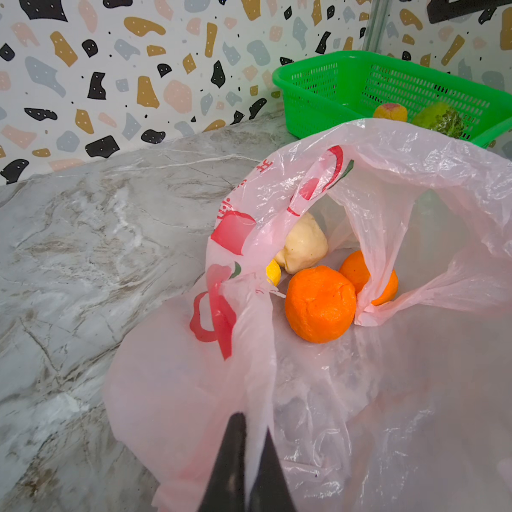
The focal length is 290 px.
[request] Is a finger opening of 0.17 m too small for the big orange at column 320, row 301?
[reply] no
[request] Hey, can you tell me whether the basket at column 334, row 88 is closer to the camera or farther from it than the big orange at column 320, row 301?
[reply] farther
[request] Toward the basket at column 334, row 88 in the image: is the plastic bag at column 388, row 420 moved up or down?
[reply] up
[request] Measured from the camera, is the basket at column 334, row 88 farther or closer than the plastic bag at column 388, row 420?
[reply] farther
